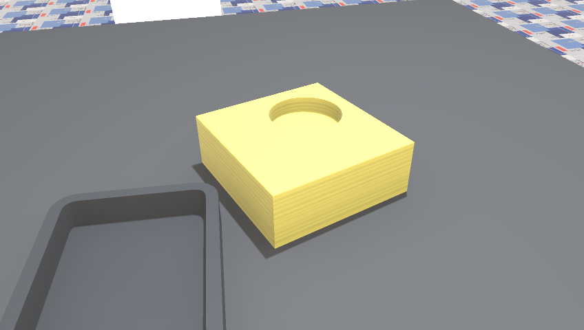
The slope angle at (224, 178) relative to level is 90 degrees.
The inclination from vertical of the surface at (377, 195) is 0 degrees.
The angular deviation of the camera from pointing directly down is 56 degrees.
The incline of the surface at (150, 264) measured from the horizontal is 0 degrees.
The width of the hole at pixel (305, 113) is 4.1 centimeters.
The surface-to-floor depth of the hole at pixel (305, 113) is 0.9 centimeters.
